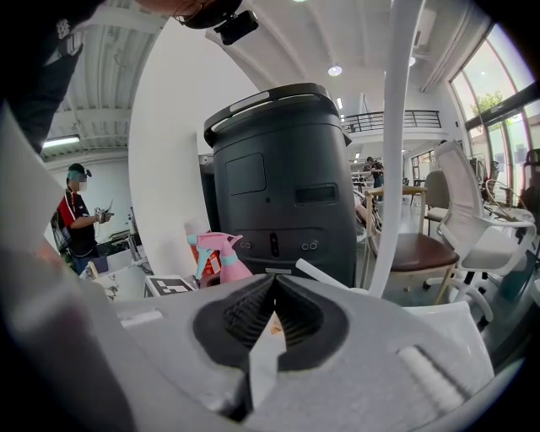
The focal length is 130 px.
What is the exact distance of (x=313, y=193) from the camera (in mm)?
367

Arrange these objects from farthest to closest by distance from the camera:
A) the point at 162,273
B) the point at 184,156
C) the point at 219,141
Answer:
the point at 219,141, the point at 184,156, the point at 162,273

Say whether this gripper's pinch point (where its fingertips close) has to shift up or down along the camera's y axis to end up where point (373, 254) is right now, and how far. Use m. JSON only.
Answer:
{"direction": "down", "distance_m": 0.142}

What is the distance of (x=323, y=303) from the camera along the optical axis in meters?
0.060

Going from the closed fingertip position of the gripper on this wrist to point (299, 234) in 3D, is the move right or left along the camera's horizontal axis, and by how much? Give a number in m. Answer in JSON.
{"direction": "right", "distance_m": 0.095}

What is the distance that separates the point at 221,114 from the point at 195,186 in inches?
10.61

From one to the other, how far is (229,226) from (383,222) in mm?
493

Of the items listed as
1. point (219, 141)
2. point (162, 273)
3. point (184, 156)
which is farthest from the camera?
point (219, 141)

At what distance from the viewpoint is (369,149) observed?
169.44 inches

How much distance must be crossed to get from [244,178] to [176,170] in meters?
0.239

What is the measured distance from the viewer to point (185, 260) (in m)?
0.380

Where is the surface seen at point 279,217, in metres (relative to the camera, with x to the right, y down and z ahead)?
(0.026, 0.013, 0.406)

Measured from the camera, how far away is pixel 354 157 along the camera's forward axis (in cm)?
488.3

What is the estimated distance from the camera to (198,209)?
1.433 ft

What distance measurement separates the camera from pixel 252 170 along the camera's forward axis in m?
0.412

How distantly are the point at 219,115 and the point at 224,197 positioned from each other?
0.983ft

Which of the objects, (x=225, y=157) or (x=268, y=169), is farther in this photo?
(x=225, y=157)

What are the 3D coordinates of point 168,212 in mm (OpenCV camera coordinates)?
(-331, -4, 343)

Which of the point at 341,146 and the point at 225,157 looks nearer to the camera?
the point at 341,146

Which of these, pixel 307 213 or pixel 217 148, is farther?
pixel 217 148

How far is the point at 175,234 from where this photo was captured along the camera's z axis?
362mm

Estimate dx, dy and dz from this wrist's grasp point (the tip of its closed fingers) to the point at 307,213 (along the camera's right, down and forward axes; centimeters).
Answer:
(11.7, -5.4, 27.4)

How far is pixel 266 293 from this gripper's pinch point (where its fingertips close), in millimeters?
20

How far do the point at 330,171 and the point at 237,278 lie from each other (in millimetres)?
362

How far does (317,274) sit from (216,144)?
0.568 metres

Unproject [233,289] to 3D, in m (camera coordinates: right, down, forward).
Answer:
(-0.025, 0.051, 0.075)

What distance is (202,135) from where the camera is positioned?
436 millimetres
